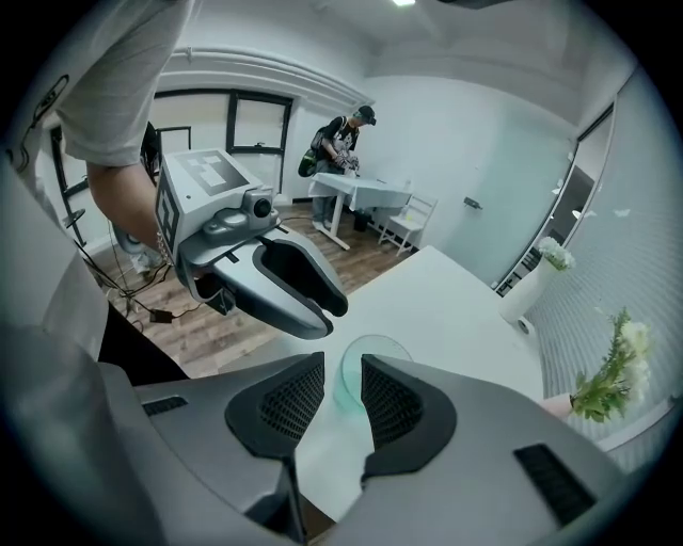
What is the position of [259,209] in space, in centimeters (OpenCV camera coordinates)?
(-7.8, -6.3, 14.0)

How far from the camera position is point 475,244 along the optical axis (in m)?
1.622

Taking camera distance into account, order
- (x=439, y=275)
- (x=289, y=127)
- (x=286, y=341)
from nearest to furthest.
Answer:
(x=286, y=341)
(x=439, y=275)
(x=289, y=127)

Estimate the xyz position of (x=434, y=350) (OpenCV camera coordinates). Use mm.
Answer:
(185, 150, 275)

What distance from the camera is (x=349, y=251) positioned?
6.425 feet

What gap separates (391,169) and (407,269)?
7.591 feet

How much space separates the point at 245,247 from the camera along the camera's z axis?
13.2 centimetres

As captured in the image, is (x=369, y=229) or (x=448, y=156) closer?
(x=448, y=156)

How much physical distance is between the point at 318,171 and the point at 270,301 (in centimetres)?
202.5

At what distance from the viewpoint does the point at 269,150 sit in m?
2.101

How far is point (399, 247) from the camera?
2.341 meters

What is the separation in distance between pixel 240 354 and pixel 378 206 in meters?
1.856

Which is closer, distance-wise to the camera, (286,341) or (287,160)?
(286,341)

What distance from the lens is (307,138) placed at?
210.8 centimetres

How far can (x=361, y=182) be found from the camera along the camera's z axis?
1.577 meters

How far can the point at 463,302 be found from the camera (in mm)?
408

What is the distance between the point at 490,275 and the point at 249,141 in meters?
3.808
